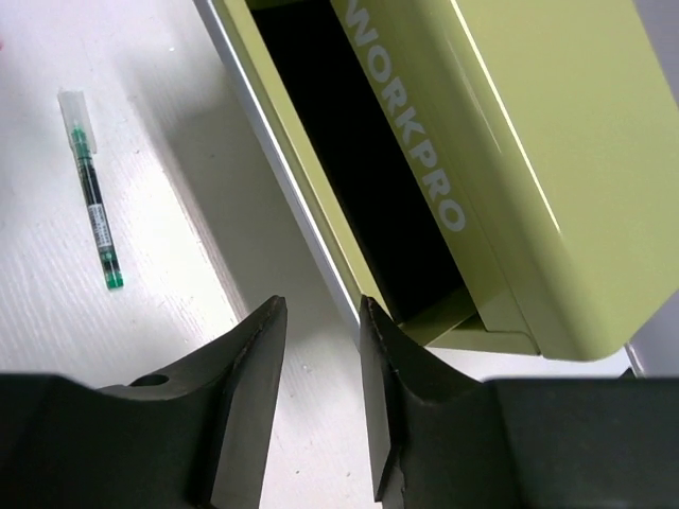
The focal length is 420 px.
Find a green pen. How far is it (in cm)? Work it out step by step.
Pixel: (71, 101)
Edge pixels: (69, 91), (118, 288)
Apparent span = √((118 − 69)² + (288 − 91)²) = 203 px
True span ≈ 14.4 cm
Depth = focal length × true span ÷ apparent span = 420 × 14.4 ÷ 203 = 29.8 cm
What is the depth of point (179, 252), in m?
0.308
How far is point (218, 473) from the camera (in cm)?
6.7
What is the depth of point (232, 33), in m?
0.199
